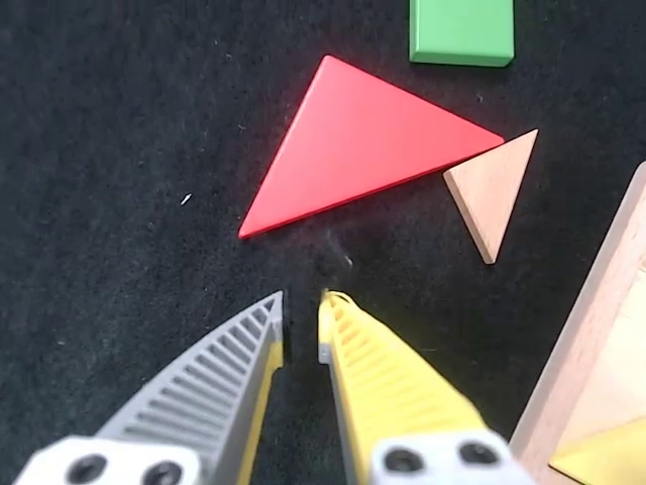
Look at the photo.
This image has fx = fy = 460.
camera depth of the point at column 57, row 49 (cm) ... 15.7
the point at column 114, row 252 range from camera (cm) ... 15.1
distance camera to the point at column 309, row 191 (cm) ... 14.6
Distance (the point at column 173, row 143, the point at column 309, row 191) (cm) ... 4.9
